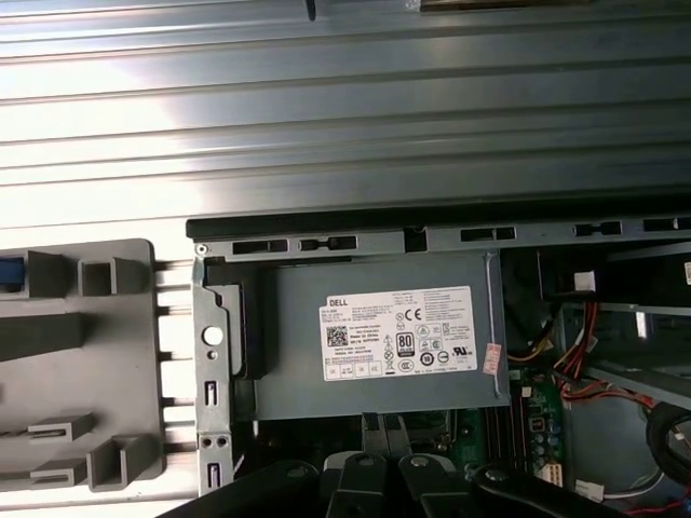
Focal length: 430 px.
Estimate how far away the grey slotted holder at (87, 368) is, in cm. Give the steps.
Real size ≈ 20.1 cm
Edge pixels: (83, 243), (83, 484)
Size in the image = 484 - 243 = 241 px
Distance from the camera = focal length * real size / size in the image = 430 * 20.1 / 241 = 35.9 cm
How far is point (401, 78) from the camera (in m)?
0.385
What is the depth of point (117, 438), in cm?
35.8
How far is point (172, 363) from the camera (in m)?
0.371
